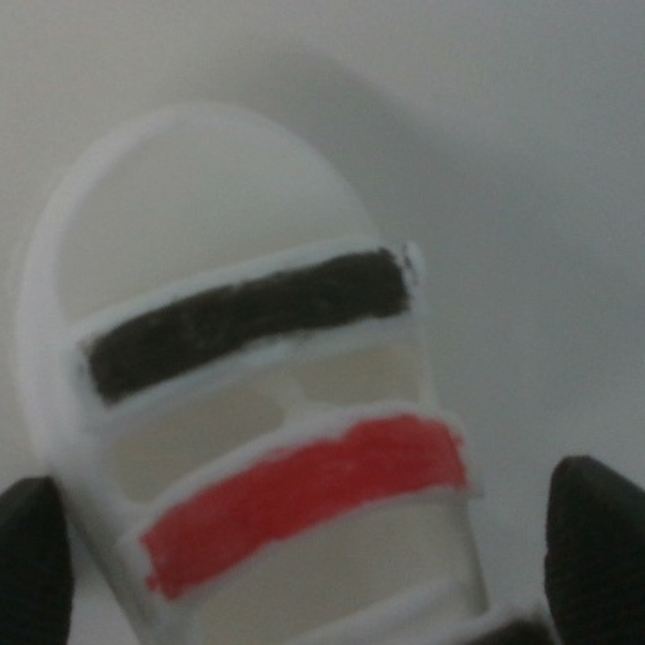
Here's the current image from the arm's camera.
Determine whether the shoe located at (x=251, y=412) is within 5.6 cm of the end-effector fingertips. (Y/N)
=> Y
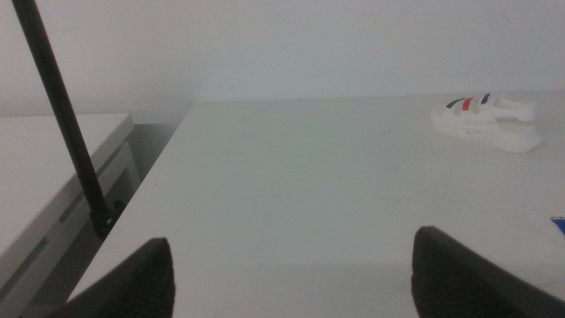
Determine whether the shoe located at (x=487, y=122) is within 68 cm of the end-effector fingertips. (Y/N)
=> Y
